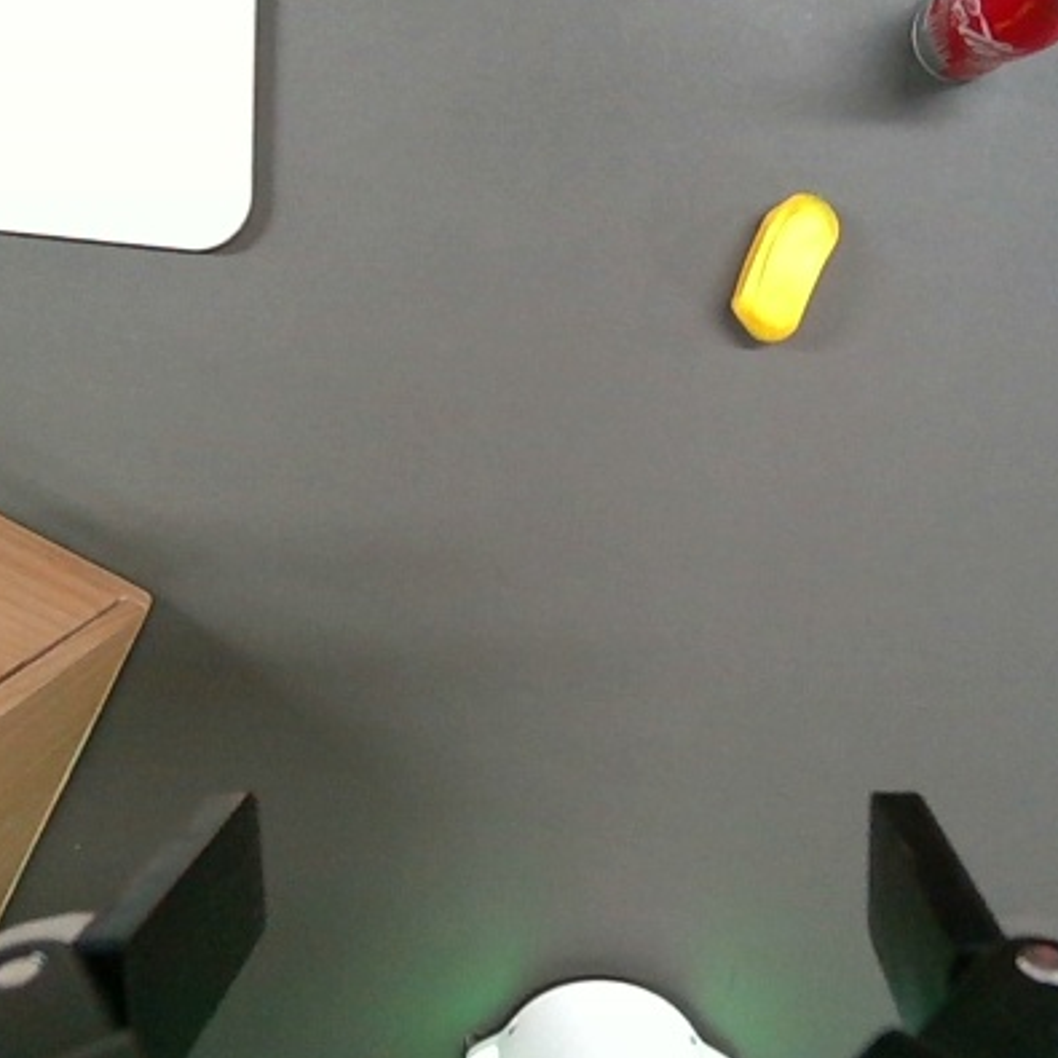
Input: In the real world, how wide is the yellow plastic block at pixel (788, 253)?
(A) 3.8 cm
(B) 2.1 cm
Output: (A) 3.8 cm
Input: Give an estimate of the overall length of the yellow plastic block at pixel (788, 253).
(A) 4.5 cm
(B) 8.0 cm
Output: (B) 8.0 cm
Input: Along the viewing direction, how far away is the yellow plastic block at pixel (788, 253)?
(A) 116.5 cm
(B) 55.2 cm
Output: (B) 55.2 cm
